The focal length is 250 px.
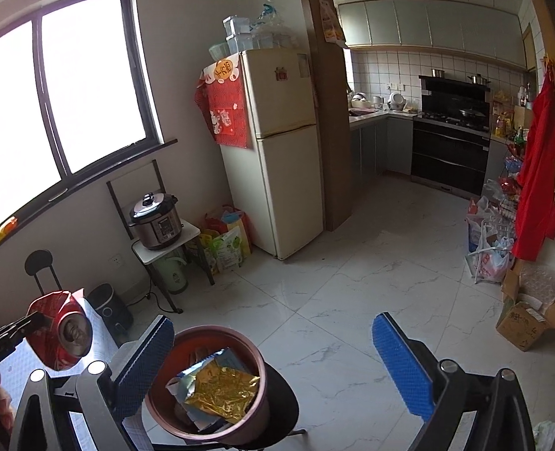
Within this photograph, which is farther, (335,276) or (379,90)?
(379,90)

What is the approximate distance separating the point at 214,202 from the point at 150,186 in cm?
53.6

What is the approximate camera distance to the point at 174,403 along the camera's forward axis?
40.3cm

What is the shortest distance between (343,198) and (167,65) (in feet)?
5.413

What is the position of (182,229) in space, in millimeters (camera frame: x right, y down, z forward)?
(-570, 16, 1410)

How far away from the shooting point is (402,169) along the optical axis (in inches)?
103.93

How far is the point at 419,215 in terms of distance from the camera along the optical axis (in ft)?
6.603

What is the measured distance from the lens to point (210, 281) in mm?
1588

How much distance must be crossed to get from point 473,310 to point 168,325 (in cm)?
163.4

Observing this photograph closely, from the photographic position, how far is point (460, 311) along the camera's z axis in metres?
1.093

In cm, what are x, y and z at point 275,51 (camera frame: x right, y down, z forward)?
(-0.2, -95.9, 110.2)

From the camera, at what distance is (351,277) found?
1493mm

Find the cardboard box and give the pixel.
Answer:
(527,323)

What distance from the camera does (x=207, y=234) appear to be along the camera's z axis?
1612 millimetres

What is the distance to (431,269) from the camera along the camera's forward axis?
1.427m

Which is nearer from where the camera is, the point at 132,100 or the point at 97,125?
the point at 97,125

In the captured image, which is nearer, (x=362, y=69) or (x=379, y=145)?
(x=379, y=145)

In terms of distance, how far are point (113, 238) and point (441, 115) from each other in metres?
3.415
